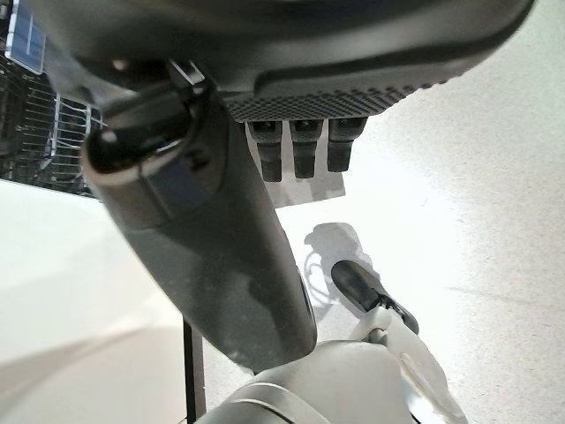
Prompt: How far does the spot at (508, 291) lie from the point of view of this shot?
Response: Relative to the camera, the spot at (508, 291) sits at a depth of 524 millimetres.

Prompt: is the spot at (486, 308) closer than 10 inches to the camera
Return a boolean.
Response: False

